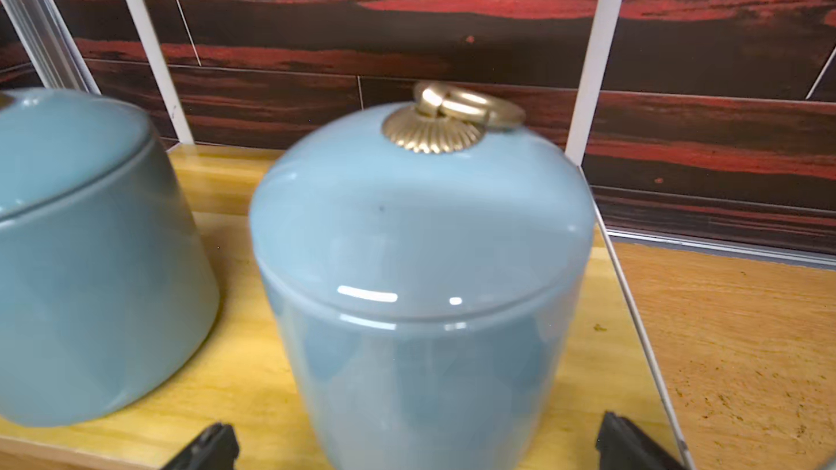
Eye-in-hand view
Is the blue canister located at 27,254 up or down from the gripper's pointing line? up
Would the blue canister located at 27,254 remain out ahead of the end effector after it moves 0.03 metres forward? no
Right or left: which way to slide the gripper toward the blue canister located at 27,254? left
